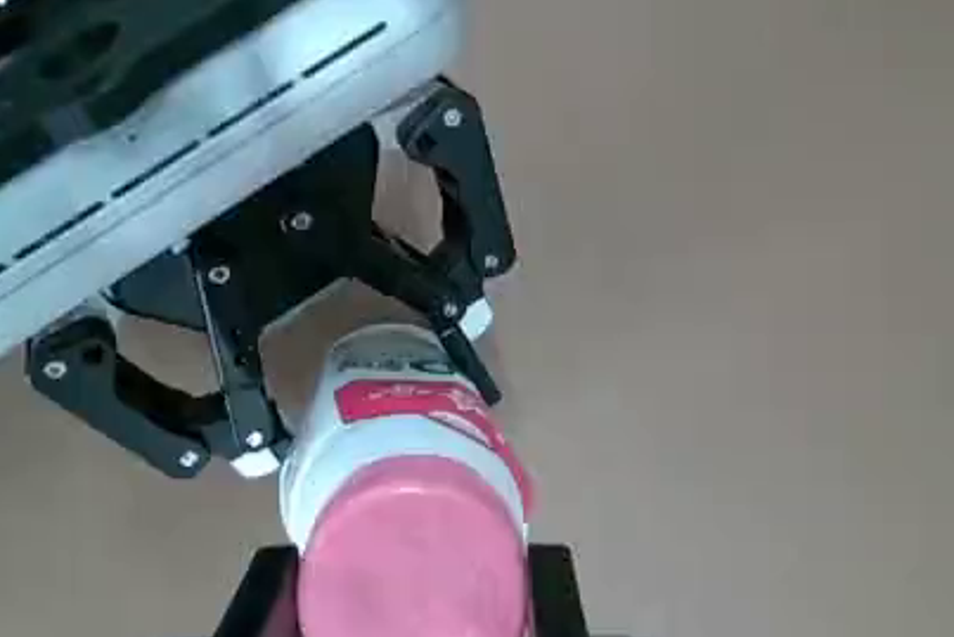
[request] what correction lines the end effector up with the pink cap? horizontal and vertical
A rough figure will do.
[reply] 1 millimeter to the left, then 6 millimeters up
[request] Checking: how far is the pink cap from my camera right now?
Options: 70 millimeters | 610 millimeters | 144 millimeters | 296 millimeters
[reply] 144 millimeters
